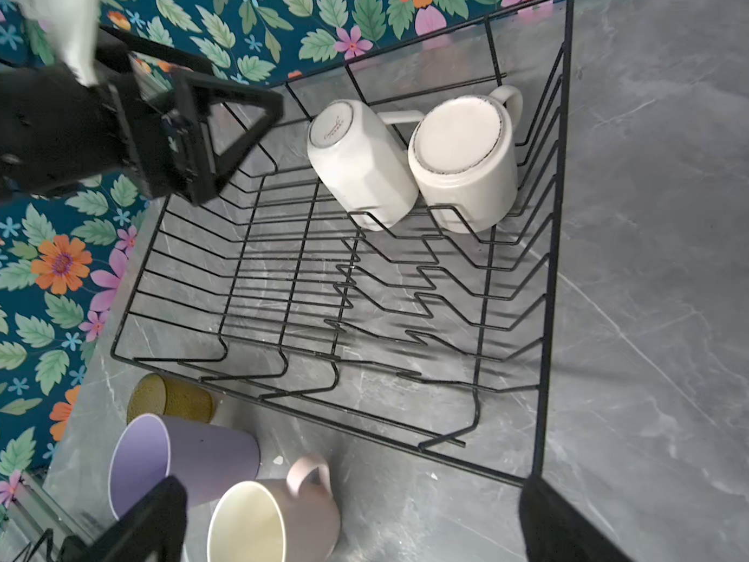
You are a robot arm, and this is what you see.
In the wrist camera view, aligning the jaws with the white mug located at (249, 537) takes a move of 8.3 cm left and 24.5 cm down.
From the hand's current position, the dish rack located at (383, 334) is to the right.
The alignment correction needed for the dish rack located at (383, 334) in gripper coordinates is 4.4 cm right and 12.6 cm down.
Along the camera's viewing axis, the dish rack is 38.9 cm out.
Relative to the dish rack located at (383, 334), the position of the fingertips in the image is lower.
